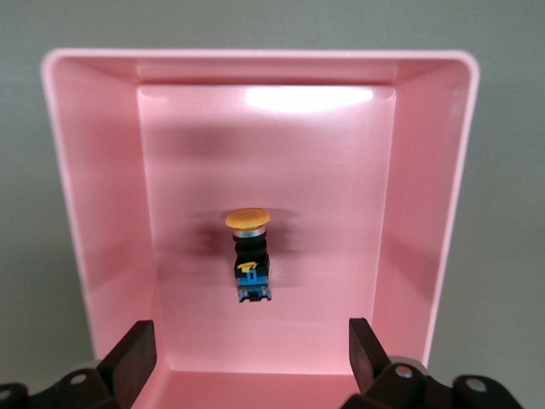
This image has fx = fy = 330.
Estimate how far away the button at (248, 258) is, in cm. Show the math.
Real size: about 8.2 cm
Edges: (247, 209), (249, 301)
Size in the image = sqrt((249 - 247)^2 + (301 - 209)^2) = 92 px
Distance from the camera = focal length * real size / size in the image = 330 * 8.2 / 92 = 29.4 cm
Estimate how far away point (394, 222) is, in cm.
28.6
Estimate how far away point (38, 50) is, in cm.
26.9
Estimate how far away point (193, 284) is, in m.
0.33
